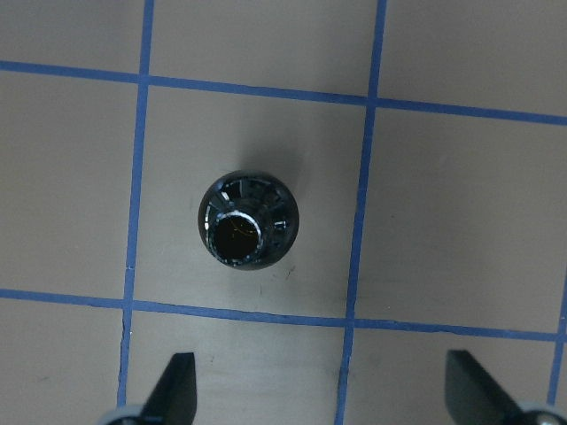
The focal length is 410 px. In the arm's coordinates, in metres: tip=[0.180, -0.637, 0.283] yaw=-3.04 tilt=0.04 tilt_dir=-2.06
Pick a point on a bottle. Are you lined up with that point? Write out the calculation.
Bottle: at (249, 214)
Spot straight below the gripper: (291, 248)
Offset right in the picture ≈ -0.030 m
Offset up in the picture ≈ 0.054 m
Picture right, in the arm's axes = (cos(yaw), sin(yaw)) = (cos(-3.04), sin(-3.04)) = (-0.995, -0.101)
Picture up, in the arm's axes = (-sin(yaw), cos(yaw)) = (0.101, -0.995)
Move = offset right × picture right + offset up × picture up = -0.030 × (-0.995, -0.101) + 0.054 × (0.101, -0.995) = (0.035, -0.051) m
Target = tip + move = (0.180, -0.637) + (0.035, -0.051) = (0.215, -0.688) m
Distance to move = √(0.035² + (-0.051)²) = 0.062 m
Lined up (within 0.02 m)? 0.062 ≥ 0.02, so no
